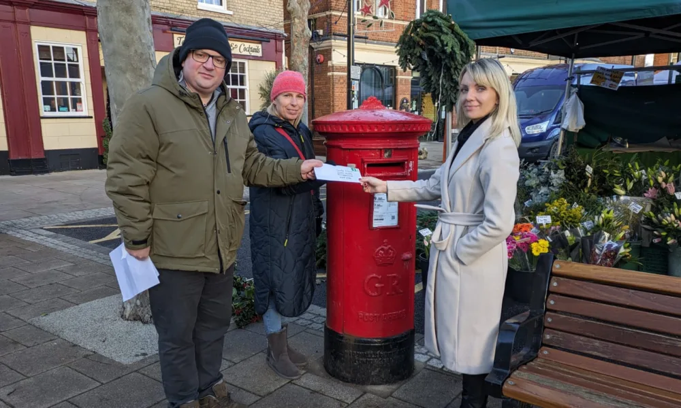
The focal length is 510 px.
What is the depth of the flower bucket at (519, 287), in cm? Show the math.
Opposite edges: (522, 271), (517, 302)
Physical size ≈ 19.8 cm
Size in the image = √((522 − 517)² + (302 − 271)²) = 31 px
Depth = focal length × physical size ÷ size in the image = 510 × 19.8 ÷ 31 = 325.7 cm
